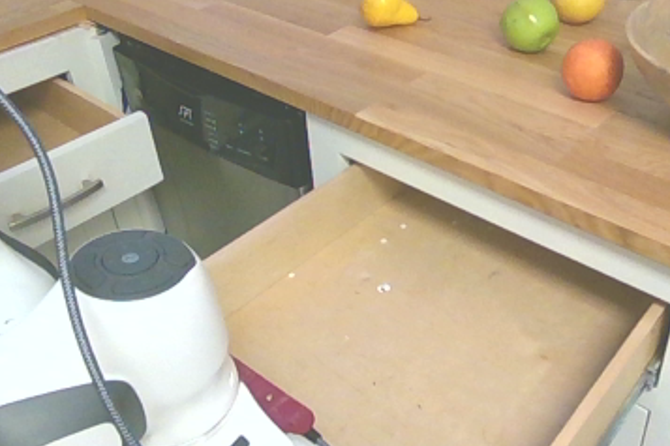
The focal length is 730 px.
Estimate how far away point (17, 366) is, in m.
0.402
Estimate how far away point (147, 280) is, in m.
0.422
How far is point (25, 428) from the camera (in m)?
0.390
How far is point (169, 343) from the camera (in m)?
0.436
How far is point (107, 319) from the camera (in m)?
0.412
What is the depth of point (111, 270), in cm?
42.3
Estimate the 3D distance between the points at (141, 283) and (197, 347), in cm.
6.1
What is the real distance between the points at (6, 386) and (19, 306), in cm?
7.4
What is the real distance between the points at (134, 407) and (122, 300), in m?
0.068
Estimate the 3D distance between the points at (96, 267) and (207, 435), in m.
0.146
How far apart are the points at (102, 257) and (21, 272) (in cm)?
10.2
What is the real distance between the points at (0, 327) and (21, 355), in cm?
4.4
